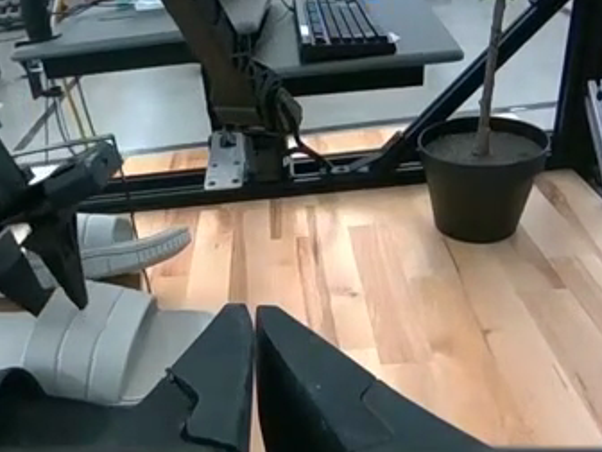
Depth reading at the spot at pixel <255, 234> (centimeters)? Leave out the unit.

67.9

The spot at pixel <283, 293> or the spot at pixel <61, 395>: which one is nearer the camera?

spot at pixel <61, 395>

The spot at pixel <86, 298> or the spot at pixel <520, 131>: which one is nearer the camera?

spot at pixel <86, 298>

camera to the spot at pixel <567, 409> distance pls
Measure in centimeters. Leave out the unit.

45.2

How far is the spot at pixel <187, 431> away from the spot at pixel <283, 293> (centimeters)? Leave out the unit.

52.5

